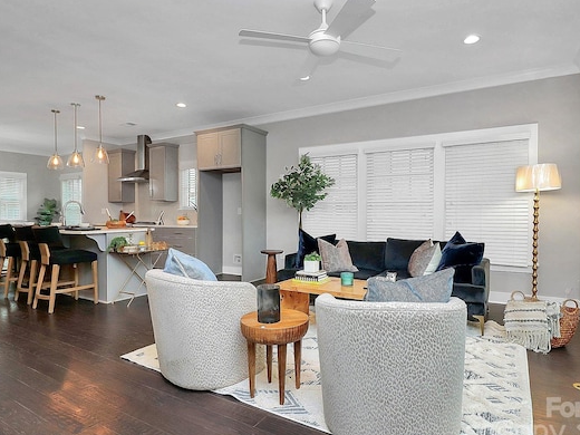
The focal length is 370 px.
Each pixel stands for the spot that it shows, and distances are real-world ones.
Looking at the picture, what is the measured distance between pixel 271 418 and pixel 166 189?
19.6ft

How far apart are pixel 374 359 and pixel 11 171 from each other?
10903 millimetres

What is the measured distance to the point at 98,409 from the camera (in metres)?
2.21

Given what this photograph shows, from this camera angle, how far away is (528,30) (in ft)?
10.9

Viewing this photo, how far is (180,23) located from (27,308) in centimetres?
384

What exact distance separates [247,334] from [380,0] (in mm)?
2705

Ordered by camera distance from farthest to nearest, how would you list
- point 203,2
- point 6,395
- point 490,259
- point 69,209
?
point 69,209
point 490,259
point 203,2
point 6,395

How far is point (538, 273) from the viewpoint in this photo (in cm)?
429

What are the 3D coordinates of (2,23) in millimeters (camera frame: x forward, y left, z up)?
(3357, 2515, 1697)

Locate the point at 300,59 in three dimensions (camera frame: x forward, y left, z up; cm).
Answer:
(405, -12, 173)

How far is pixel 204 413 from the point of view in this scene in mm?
2144

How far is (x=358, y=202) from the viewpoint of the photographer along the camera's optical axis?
18.0 ft

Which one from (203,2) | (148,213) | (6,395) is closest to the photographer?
(6,395)

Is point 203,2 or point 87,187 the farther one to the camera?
point 87,187

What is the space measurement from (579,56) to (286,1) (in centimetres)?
320

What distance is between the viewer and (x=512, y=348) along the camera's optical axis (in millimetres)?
2983

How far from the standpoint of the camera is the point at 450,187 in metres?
4.80

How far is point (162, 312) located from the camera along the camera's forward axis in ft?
7.84

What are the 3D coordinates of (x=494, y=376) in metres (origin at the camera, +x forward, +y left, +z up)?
(2.48, -1.43, -1.11)

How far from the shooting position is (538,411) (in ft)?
6.76

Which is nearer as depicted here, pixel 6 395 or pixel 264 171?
pixel 6 395

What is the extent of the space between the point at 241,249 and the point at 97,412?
14.7 ft

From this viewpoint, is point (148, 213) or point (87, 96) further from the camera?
point (148, 213)
